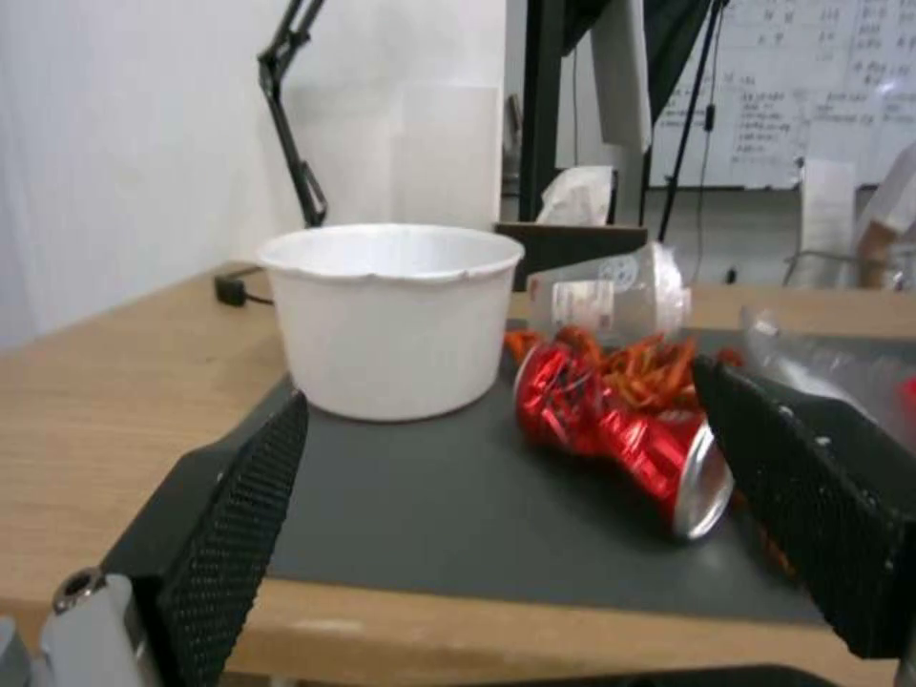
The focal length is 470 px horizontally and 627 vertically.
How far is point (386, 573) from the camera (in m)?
0.22
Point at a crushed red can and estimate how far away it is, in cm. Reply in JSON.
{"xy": [620, 445], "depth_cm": 24.4}
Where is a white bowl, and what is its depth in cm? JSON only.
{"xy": [390, 320], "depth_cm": 31.8}
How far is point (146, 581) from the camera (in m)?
0.07
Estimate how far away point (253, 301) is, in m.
0.62
